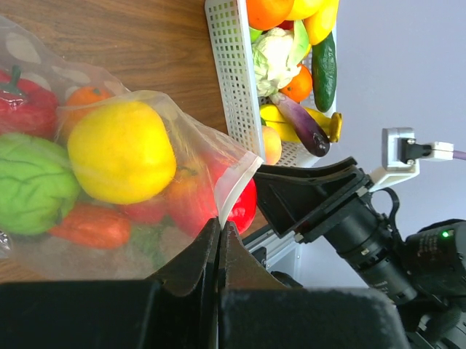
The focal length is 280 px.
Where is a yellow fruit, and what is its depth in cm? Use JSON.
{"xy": [120, 150], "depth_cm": 20.4}
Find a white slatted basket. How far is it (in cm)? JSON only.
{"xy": [234, 79], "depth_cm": 43.3}
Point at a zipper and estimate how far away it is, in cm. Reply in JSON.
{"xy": [239, 185], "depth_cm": 14.3}
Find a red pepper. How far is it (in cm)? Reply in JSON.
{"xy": [25, 102], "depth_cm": 26.8}
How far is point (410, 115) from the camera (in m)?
0.590
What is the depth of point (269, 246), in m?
0.717
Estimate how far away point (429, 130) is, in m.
0.572
